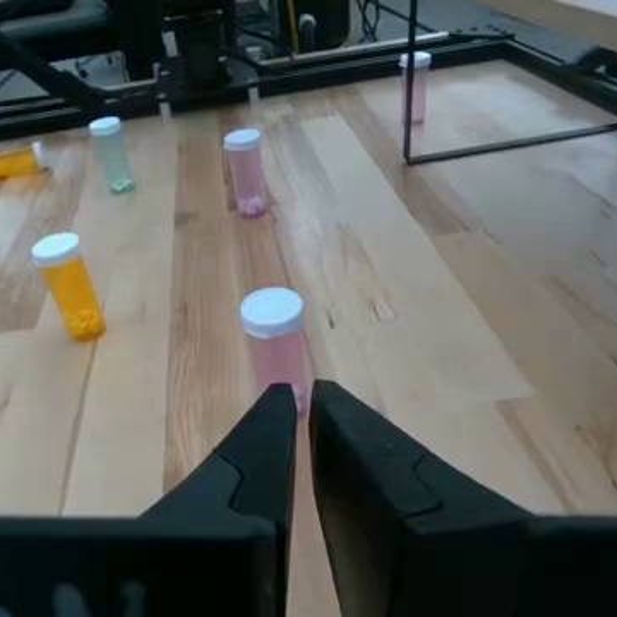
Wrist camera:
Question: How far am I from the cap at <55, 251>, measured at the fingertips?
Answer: 22.8 cm away.

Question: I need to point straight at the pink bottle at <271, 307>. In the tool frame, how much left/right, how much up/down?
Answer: Shift 0.2 cm left and 2.5 cm down.

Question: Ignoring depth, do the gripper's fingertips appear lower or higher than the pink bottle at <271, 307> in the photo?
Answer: In the photo, the gripper's fingertips appear lower than the pink bottle at <271, 307>.

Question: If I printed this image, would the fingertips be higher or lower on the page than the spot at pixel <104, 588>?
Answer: The fingertips are higher in the image.

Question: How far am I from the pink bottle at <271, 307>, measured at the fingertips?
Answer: 12.5 cm away.

